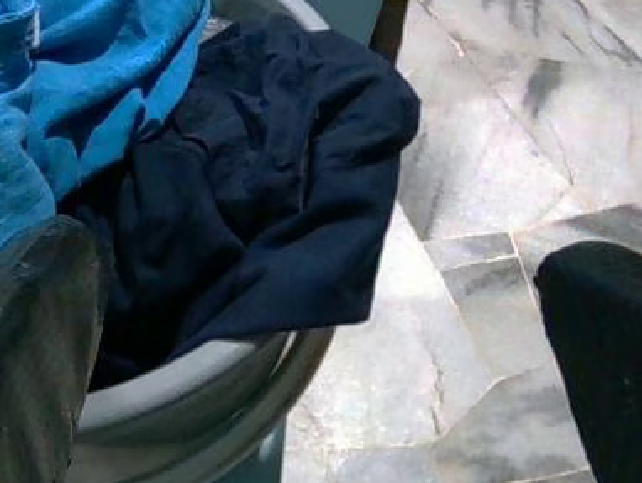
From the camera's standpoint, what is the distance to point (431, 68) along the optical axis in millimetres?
1246

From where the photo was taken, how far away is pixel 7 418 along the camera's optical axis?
0.212 ft

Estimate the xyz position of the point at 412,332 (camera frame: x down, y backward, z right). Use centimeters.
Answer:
(12.5, -94.5, 12.5)

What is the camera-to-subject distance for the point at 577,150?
1161 mm

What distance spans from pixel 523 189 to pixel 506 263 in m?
0.15

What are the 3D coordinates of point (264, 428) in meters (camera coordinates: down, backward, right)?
(0.110, -0.398, -0.033)

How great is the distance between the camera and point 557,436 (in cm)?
88.0

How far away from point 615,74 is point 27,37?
122.6 centimetres

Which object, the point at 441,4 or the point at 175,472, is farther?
the point at 441,4

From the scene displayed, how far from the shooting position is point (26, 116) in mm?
254

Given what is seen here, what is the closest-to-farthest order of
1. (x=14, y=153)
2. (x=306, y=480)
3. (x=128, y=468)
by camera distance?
(x=14, y=153) < (x=128, y=468) < (x=306, y=480)

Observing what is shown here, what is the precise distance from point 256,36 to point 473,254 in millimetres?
731

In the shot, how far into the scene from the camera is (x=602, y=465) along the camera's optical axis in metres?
0.09

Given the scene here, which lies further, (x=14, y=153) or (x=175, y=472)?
(x=175, y=472)

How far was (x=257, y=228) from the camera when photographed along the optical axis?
312 mm

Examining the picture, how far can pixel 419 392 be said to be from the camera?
35.25 inches

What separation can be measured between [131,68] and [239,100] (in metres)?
0.06

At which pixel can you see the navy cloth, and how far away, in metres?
[269,185], 0.310 metres
